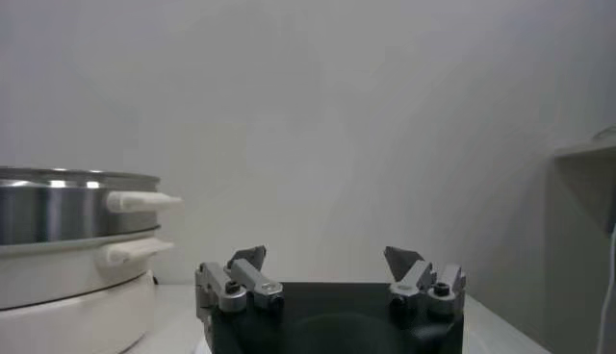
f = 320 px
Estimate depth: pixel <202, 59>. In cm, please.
70.3 cm
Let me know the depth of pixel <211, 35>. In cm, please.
70.4 cm
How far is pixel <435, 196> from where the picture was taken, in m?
0.712 m
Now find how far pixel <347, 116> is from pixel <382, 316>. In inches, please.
23.9 in
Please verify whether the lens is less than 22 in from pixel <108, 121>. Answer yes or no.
no
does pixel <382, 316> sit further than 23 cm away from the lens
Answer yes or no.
no
